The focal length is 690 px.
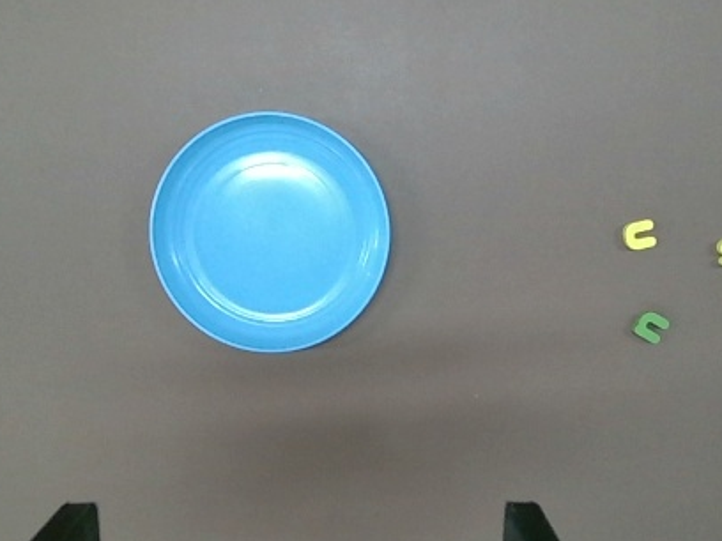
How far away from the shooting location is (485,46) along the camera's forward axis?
1.841ft

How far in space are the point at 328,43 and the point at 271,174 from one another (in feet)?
0.386

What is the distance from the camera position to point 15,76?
568 mm

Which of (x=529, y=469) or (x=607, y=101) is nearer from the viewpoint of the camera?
(x=607, y=101)

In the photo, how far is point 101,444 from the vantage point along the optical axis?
1.993 feet

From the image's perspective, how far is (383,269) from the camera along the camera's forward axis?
56.1cm

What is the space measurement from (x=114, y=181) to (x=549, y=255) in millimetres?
375

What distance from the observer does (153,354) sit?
597mm

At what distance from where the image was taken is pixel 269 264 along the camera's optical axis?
1.902ft

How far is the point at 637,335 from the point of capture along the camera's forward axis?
0.589 m

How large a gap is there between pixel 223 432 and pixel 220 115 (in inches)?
10.82

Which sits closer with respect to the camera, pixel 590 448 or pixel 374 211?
pixel 374 211

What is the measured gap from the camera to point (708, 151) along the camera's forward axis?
0.570 m

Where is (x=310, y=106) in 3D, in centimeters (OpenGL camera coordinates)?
(-4.2, 13.7, -56.9)

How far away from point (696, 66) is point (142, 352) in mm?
525

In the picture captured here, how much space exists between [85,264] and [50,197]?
65 millimetres

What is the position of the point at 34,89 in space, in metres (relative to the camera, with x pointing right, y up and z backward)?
(-0.277, 0.154, -0.570)

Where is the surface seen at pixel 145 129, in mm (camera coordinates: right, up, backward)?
(-182, 119, -573)

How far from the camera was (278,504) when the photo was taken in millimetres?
612

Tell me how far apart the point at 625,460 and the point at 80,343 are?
0.488 metres
